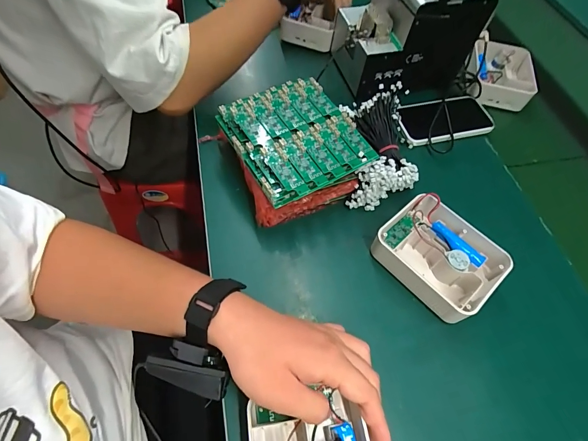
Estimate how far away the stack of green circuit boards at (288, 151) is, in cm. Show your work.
Edge pixels: (268, 88), (332, 185)
Physical size ≈ 13.8 cm
Apparent size = √((332 - 268)² + (185 - 88)²) = 116 px
Focal length ≈ 330 px
Distance = focal length · physical size / apparent size = 330 · 13.8 / 116 = 39.3 cm
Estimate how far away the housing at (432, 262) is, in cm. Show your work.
Edge pixels: (393, 216), (487, 300)
Physical size ≈ 14.7 cm
Apparent size = √((487 - 393)² + (300 - 216)²) = 126 px
Distance = focal length · physical size / apparent size = 330 · 14.7 / 126 = 38.5 cm
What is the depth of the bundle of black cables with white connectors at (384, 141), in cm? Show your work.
Edge pixels: (353, 103), (374, 209)
Physical size ≈ 14.6 cm
Apparent size = √((374 - 353)² + (209 - 103)²) = 108 px
Distance = focal length · physical size / apparent size = 330 · 14.6 / 108 = 44.6 cm
